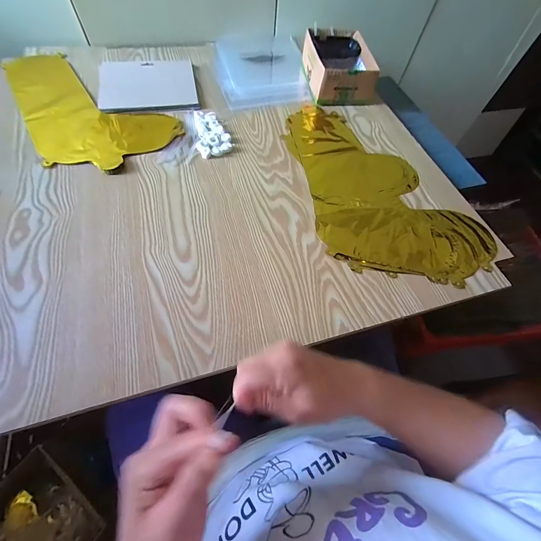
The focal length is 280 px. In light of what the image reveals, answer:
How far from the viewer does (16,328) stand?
0.342m

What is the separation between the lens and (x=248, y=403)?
230mm

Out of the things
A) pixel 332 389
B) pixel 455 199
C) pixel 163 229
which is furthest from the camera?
pixel 455 199

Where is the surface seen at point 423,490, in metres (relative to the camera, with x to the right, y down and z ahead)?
(0.135, 0.194, 0.245)

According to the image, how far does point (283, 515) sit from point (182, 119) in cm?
64.3

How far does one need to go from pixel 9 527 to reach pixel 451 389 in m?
1.345

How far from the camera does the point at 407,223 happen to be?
46.4cm

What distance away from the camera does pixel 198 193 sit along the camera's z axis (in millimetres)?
474

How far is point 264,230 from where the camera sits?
17.54 inches

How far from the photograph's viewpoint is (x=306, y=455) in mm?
340

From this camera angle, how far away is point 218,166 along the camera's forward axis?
510mm

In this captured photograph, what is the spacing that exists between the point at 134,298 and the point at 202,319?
3.84 inches

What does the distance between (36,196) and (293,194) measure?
42.1 centimetres

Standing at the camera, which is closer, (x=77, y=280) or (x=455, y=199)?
(x=77, y=280)

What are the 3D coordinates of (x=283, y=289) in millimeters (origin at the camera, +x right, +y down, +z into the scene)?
(19, 27, 393)

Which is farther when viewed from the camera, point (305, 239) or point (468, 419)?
point (305, 239)

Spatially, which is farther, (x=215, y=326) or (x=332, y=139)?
(x=332, y=139)

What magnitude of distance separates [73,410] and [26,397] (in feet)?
0.193

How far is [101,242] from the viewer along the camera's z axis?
16.18 inches

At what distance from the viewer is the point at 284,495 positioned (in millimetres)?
284

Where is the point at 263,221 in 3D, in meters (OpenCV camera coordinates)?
(-0.011, -0.080, 0.454)

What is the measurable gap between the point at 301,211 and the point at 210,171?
18.1cm

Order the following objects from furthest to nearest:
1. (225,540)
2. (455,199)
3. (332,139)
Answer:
1. (332,139)
2. (455,199)
3. (225,540)
